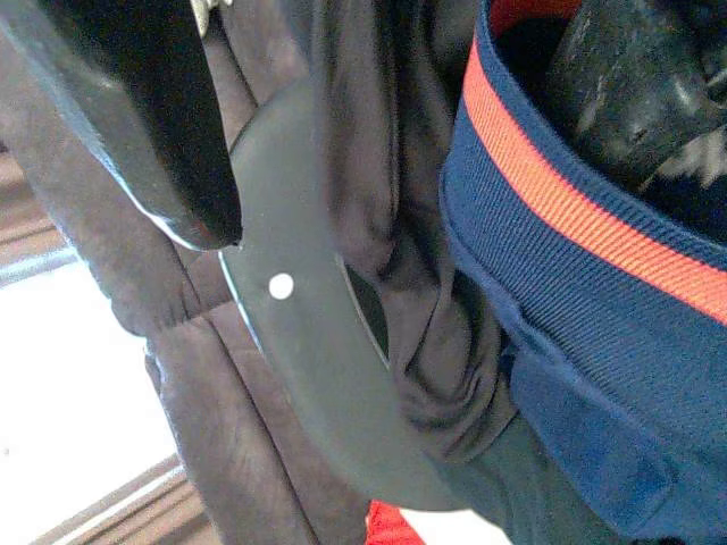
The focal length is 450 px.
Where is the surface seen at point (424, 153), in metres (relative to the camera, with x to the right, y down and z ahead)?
(0.023, -0.045, 0.165)

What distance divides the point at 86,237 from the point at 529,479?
96.8 cm

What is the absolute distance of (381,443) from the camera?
37.0 centimetres

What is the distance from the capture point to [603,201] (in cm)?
6.1

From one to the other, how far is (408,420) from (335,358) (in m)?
0.107

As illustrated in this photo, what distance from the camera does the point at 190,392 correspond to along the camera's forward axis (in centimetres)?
91.5

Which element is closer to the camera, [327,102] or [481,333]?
[327,102]

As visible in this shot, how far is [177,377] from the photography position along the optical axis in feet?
3.036

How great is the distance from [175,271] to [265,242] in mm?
658

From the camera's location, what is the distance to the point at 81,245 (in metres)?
0.931

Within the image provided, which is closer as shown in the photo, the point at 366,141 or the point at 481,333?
the point at 366,141

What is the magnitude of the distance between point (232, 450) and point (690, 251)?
96.7cm

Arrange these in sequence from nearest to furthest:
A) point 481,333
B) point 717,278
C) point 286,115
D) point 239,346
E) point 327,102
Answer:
point 717,278
point 327,102
point 481,333
point 286,115
point 239,346

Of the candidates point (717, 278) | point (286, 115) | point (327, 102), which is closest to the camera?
point (717, 278)

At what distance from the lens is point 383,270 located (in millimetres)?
203

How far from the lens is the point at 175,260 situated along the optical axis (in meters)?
0.945

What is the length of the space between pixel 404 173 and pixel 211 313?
0.860 m

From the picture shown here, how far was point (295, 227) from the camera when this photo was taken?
1.170 ft

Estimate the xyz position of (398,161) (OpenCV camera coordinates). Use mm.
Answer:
(13, -42, 164)

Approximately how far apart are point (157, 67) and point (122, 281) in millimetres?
995

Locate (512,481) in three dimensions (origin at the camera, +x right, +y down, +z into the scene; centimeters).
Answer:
(8.5, 11.5, 25.1)

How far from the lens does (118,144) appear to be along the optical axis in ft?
0.210
